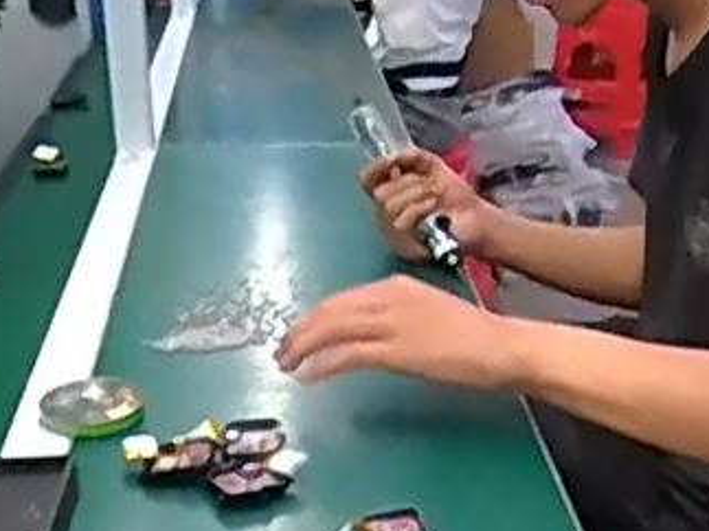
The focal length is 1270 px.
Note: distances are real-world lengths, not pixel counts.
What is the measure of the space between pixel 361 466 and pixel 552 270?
378 mm

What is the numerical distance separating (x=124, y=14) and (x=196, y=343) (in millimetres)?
557

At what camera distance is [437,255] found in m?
1.105

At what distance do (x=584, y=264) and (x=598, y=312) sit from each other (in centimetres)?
4.8

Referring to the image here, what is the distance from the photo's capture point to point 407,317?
2.641ft

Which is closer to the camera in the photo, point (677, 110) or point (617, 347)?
point (617, 347)

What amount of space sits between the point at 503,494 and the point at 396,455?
9.2cm

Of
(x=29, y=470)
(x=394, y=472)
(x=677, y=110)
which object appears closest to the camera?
(x=29, y=470)

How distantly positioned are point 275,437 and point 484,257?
420mm

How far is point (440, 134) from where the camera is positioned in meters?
2.600

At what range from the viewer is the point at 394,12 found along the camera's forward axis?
260.1 cm

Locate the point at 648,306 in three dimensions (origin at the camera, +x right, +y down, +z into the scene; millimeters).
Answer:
(267, 37, 1133)

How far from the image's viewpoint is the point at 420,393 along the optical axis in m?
0.847

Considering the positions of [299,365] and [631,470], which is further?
[631,470]

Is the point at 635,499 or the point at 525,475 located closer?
the point at 525,475

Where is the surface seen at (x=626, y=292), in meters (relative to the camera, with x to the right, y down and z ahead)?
(0.249, 0.025, 1.144)

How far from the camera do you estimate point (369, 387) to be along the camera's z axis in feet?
2.824

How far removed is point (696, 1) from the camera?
902 millimetres

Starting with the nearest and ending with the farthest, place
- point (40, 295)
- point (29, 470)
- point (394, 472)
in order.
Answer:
point (29, 470) < point (394, 472) < point (40, 295)

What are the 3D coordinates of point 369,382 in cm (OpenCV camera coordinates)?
(1.1, 8.0, 86.2)

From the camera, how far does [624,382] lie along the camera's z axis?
780mm

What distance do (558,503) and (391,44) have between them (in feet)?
6.625

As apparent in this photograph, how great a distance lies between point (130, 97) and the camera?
4.739ft
